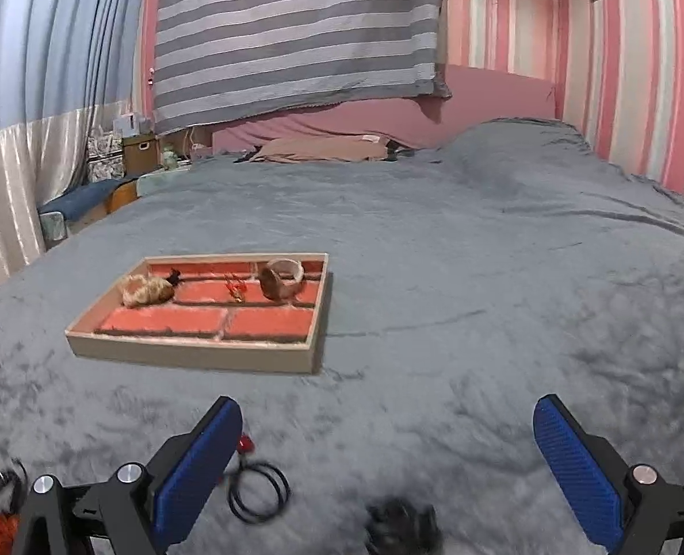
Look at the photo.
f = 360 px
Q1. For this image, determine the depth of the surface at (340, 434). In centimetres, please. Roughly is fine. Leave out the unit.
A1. 28

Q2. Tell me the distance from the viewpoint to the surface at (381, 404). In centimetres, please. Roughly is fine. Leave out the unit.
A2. 31

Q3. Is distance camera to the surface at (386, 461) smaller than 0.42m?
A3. Yes

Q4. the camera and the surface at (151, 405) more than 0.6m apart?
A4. No

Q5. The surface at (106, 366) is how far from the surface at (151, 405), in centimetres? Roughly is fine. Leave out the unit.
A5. 11

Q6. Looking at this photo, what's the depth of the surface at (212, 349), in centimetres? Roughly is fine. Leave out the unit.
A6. 34

